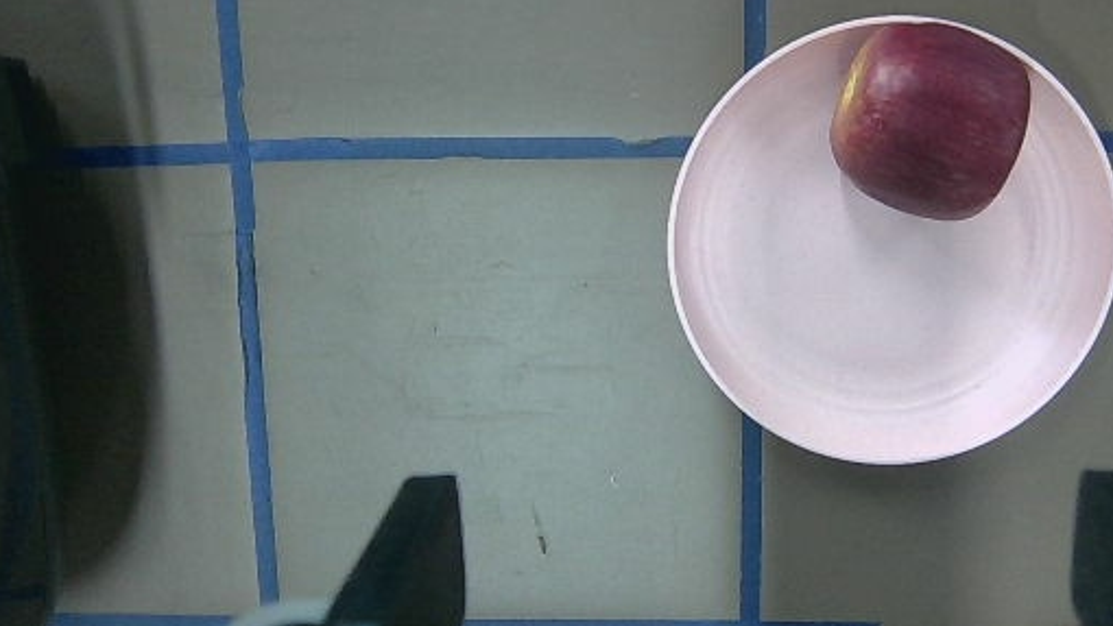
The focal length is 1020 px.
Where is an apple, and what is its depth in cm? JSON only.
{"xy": [928, 125], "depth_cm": 38.6}
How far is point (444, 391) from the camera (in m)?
0.49
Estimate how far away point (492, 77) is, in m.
0.47
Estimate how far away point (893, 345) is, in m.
0.48
